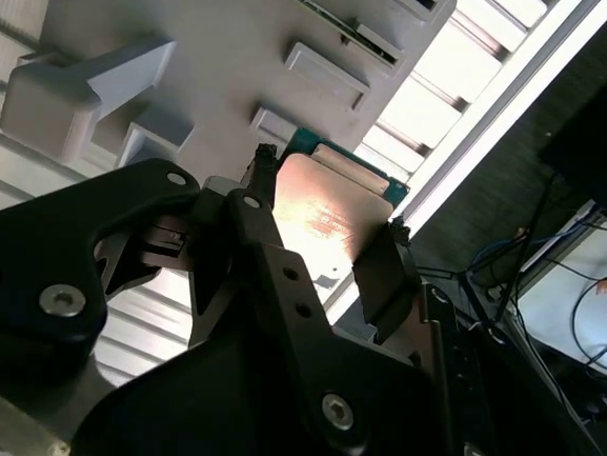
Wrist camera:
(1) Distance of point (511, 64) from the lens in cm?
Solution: 28.4 cm.
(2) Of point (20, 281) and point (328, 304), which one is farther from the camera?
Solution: Point (328, 304).
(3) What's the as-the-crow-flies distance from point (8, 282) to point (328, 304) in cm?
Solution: 34.2 cm.
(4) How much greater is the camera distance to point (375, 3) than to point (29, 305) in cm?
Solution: 19.9 cm.
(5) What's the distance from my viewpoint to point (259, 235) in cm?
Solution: 9.6 cm.
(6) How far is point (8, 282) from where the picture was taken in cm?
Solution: 6.0 cm.
